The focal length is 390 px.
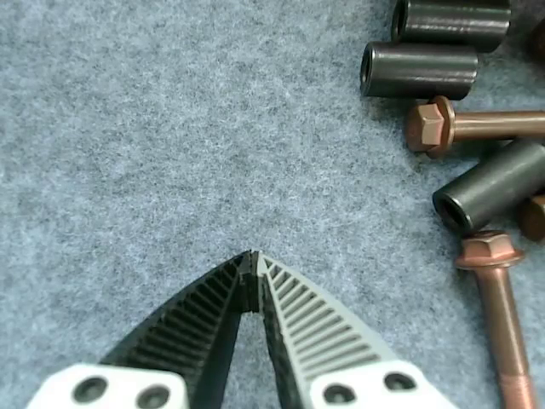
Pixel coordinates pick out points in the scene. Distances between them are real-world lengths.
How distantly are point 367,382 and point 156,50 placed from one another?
0.383 ft

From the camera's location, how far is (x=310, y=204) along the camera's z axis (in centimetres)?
12.9

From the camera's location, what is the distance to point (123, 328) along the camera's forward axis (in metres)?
0.126

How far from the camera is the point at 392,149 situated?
13.1 centimetres

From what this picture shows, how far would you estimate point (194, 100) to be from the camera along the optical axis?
0.130 meters

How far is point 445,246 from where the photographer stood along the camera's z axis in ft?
0.426

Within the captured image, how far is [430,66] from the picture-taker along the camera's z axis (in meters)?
0.119

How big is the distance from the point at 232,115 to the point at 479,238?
87 mm

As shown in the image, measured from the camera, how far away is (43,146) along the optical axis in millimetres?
129

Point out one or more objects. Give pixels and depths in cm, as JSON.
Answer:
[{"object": "hex-headed bolt", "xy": [498, 290], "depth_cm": 11.8}, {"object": "grey counter", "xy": [129, 128], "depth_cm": 12.9}]

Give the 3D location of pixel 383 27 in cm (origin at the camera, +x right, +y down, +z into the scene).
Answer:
(4.0, -5.9, 13.3)

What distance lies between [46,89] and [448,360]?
0.161 metres

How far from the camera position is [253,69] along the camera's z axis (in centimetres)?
13.1

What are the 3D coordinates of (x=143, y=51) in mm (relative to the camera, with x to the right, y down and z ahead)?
(-42, -50, 131)

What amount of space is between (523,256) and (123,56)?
0.464 feet
